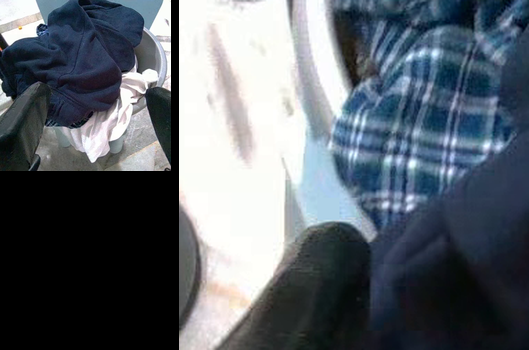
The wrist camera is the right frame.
Estimate depth: the blue plaid shirt at <422, 97>. Give it in cm. Answer in a sentence. It's about 18.4 cm away.
Report the depth value at the spot at pixel <370, 202>. Give it in cm. Answer in a sentence. Its depth is about 18.6 cm.
Which object, the spot at pixel <262, 295> or the spot at pixel <319, 50>, has more distance to the camera? Answer in a sentence. The spot at pixel <319, 50> is further away.
Need to know if the spot at pixel <269, 339> is further from the camera than the spot at pixel <386, 230>. no
Judging from the image, how far is the spot at pixel <319, 50> from the blue plaid shirt at <422, 97>? Give it in cm. Tell me briefly. roughly 5.7 cm
